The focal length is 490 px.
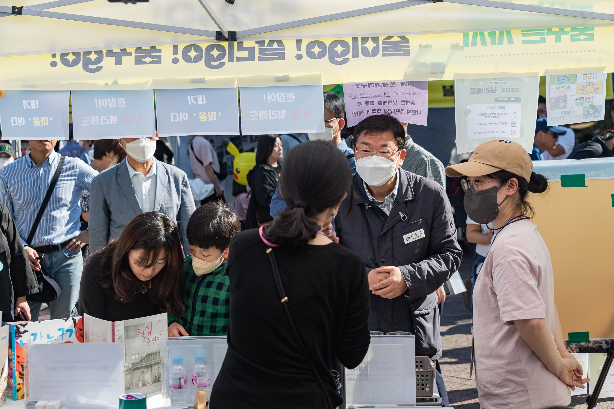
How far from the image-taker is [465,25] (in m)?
2.56

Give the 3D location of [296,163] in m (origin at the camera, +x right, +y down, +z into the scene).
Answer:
(-0.03, -0.11, 1.34)

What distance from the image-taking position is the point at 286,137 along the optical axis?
5.79 m

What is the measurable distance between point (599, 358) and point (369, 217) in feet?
6.08

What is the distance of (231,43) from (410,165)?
4.44 feet

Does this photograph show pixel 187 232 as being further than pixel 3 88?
No

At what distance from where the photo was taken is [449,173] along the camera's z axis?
2160 mm

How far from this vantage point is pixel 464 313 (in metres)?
5.45

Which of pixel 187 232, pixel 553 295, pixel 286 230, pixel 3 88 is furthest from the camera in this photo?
pixel 3 88

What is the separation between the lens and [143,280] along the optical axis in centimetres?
217

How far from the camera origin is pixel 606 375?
2.77m

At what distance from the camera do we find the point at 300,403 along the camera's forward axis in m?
1.33

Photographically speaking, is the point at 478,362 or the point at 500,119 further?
the point at 500,119

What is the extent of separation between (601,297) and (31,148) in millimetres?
3984

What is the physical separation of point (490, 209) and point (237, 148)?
16.6 ft

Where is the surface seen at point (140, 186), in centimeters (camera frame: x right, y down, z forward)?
(-115, -12, 335)

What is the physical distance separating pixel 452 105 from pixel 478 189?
4.88 m

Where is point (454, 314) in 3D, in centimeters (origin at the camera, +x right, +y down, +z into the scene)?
(165, 122, 542)

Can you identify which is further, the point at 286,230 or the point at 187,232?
the point at 187,232

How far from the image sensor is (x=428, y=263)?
2.20 meters

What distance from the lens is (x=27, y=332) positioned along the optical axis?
2047 mm

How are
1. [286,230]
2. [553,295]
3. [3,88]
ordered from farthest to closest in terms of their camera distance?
[3,88]
[553,295]
[286,230]

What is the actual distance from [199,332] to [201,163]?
14.8ft
